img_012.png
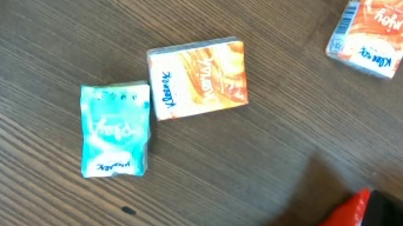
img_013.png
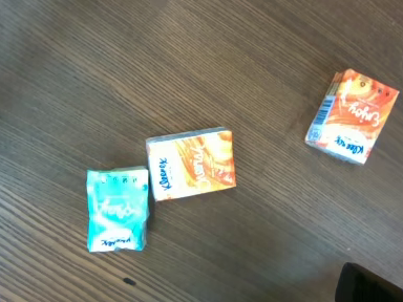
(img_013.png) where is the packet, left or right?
left
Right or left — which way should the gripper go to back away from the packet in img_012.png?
right
